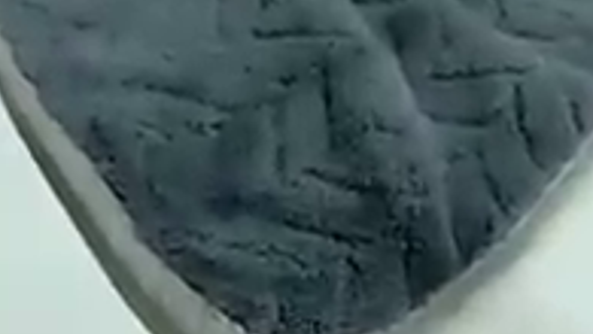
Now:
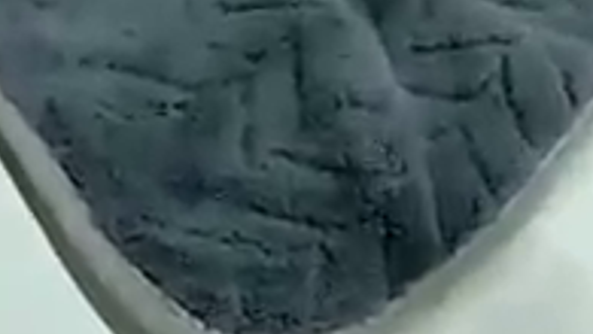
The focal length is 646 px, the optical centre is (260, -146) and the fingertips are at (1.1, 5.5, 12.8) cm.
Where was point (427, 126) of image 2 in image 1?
[445, 150]
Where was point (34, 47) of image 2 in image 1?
[76, 67]
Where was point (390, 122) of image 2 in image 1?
[412, 146]
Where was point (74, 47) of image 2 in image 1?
[114, 68]
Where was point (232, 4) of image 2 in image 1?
[264, 31]
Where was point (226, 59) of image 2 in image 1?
[259, 83]
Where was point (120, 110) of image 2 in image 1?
[160, 130]
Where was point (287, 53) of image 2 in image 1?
[316, 78]
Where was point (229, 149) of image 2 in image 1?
[263, 168]
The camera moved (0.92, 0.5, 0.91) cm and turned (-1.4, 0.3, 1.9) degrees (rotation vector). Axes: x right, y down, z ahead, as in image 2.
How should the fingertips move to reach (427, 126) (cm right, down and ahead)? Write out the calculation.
Same point in image 1: (445, 150)
Lens distortion: too large to triangulate
Depth by eye ≈ 13.6 cm
Right of the camera ≈ 3.8 cm
Down from the camera ≈ 6.3 cm
From the fingertips = (right, down, depth) - fingertips = (3.8, 6.3, 13.6) - (1.1, 5.5, 12.8) = (2.7, 0.8, 0.8) cm
Between the fingers? maybe
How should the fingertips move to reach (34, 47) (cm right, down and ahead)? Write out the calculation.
Same point in image 1: (76, 67)
Lens distortion: too large to triangulate
Depth by eye ≈ 14.8 cm
Right of the camera ≈ -5.6 cm
Down from the camera ≈ 4.8 cm
From the fingertips = (right, down, depth) - fingertips = (-5.6, 4.8, 14.8) - (1.1, 5.5, 12.8) = (-6.7, -0.7, 2.0) cm
Between the fingers? no
